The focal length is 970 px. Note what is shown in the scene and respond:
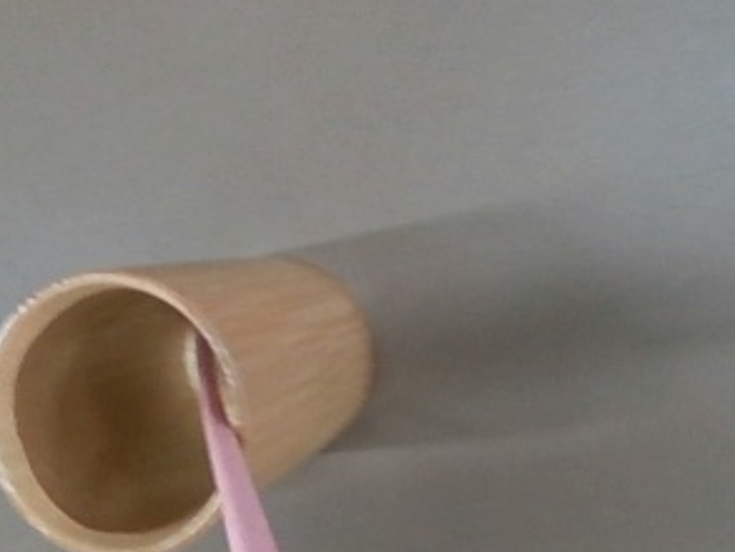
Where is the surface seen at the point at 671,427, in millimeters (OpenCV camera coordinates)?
(108, 54, 343)

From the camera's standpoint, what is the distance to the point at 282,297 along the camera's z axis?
32.3 cm

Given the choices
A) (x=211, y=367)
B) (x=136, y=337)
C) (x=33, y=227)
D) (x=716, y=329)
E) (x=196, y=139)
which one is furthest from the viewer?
(x=33, y=227)

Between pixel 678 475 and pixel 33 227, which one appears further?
pixel 33 227

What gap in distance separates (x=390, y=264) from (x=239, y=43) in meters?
0.105

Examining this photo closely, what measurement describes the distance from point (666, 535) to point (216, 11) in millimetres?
262

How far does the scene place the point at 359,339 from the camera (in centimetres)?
36.4

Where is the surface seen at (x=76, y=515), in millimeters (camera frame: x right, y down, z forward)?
(-87, 72, 287)

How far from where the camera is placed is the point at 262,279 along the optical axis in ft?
1.088

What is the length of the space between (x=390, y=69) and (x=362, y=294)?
0.281 feet

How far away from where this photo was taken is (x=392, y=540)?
377 millimetres

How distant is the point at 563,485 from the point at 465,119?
14.0 cm

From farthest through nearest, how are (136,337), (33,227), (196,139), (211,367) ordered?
(33,227) > (196,139) > (136,337) > (211,367)

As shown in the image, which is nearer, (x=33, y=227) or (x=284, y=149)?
(x=284, y=149)

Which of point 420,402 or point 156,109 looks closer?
point 420,402

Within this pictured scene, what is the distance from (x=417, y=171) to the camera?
0.365 meters

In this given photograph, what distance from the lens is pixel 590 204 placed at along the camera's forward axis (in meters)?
0.347

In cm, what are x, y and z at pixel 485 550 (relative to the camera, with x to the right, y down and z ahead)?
(4.5, 10.5, 36.6)

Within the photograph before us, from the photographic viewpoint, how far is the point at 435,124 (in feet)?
1.189

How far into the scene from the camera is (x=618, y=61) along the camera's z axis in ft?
1.120

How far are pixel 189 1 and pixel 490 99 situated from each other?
0.419 feet

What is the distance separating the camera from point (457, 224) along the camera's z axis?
36.2 cm

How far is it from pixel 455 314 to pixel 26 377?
154mm
